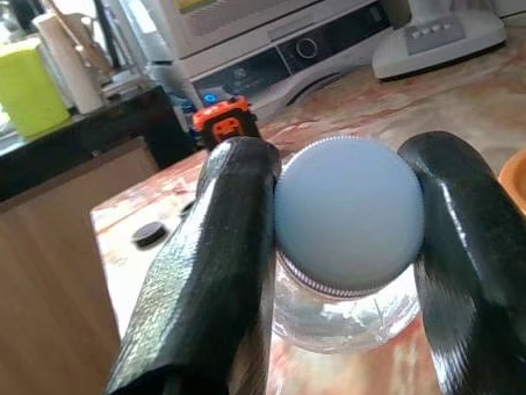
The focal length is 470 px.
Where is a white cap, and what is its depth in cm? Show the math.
Pixel: (348, 198)
Opposite edges: (348, 137), (348, 289)
Span in pixels = 289 − 137 = 152 px
Physical span ≈ 2.8 cm
Distance from the camera = focal length × physical span ÷ span in pixels = 470 × 2.8 ÷ 152 = 8.7 cm
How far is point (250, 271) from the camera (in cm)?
6.5
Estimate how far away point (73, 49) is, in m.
1.086
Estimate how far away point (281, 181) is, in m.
0.088
